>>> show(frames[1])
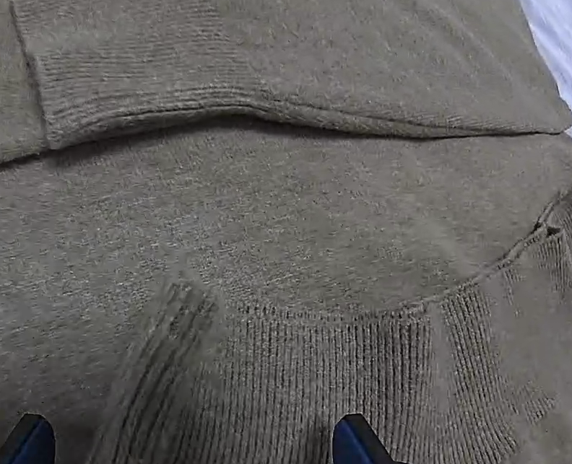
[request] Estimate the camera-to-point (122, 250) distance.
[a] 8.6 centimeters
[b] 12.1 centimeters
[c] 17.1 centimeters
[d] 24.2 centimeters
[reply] [b] 12.1 centimeters
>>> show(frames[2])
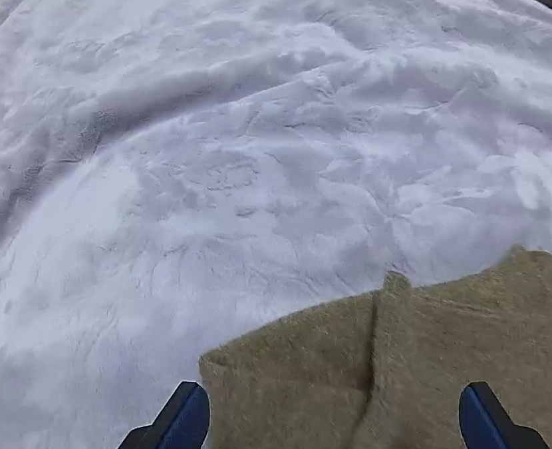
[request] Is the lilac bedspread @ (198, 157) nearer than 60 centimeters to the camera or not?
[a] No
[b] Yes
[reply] [b] Yes
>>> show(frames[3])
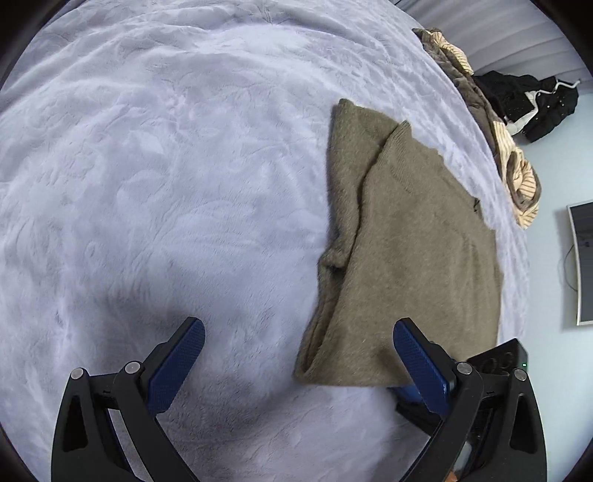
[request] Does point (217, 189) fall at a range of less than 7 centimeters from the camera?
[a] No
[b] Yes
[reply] [a] No
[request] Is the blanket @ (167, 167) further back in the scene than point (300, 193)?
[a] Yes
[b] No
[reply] [b] No
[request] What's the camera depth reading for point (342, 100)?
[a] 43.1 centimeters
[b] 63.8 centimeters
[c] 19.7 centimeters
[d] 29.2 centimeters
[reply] [c] 19.7 centimeters
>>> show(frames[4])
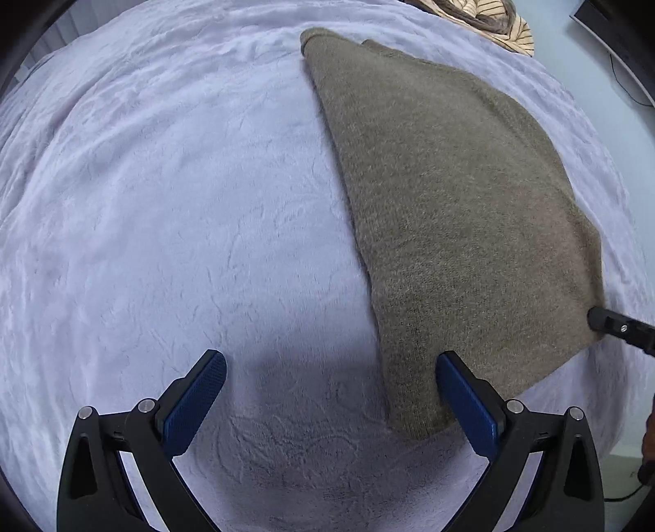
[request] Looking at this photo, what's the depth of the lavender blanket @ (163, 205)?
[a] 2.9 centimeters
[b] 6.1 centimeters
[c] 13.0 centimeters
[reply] [c] 13.0 centimeters
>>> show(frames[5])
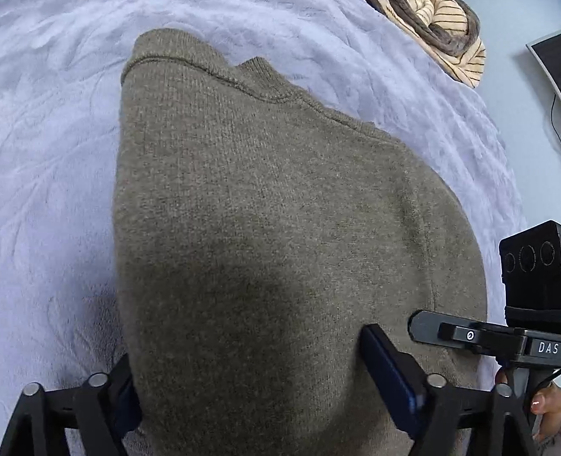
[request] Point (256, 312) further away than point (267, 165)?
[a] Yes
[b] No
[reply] [b] No
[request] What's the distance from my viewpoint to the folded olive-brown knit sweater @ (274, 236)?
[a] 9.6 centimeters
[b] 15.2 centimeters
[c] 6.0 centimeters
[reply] [a] 9.6 centimeters
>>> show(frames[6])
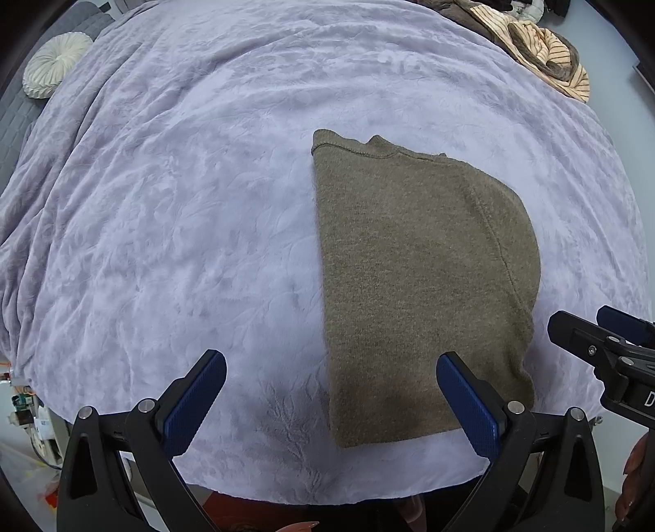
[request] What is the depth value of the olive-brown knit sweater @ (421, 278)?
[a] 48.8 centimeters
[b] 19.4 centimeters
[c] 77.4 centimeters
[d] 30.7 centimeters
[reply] [b] 19.4 centimeters
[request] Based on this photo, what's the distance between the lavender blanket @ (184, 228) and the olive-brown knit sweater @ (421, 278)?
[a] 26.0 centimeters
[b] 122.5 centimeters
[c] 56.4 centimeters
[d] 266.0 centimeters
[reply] [a] 26.0 centimeters
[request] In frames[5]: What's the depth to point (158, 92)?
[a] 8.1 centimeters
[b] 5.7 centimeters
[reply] [a] 8.1 centimeters
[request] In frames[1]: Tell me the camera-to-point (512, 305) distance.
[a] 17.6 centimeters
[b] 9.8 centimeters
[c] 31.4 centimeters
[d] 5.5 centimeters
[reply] [a] 17.6 centimeters
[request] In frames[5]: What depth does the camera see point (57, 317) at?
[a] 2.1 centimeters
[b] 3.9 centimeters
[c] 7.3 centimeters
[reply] [c] 7.3 centimeters
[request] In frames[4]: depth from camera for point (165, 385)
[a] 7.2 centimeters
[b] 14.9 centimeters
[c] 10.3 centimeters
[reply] [c] 10.3 centimeters
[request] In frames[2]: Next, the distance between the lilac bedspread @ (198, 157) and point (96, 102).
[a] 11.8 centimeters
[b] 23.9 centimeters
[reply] [a] 11.8 centimeters
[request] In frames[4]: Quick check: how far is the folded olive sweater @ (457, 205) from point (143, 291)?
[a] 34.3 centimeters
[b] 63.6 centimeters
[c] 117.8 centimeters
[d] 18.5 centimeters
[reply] [d] 18.5 centimeters
